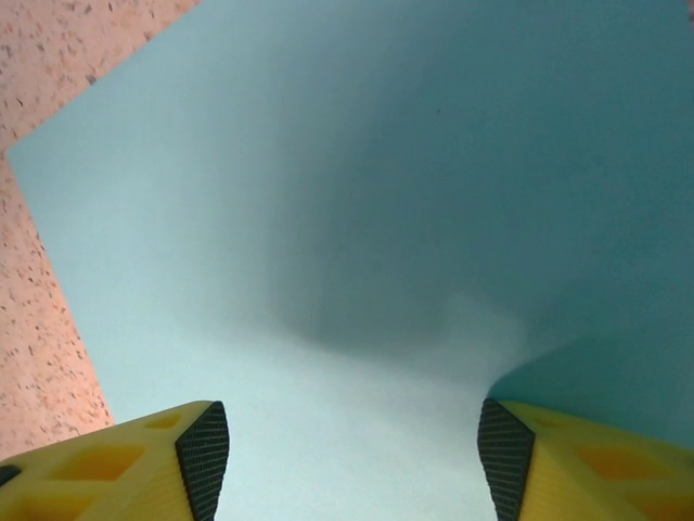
Where is the paper located at [326, 217] left-right relative to the gripper fingers, and how far? Give it in centimetres.
0.7cm left
Determine the axial distance between the fingertips and the paper located at [326, 217]. Give it in centimetres.
2.6cm
Operator here: in the gripper camera, should I jog up or down to aim at the paper located at [326, 217]?
up
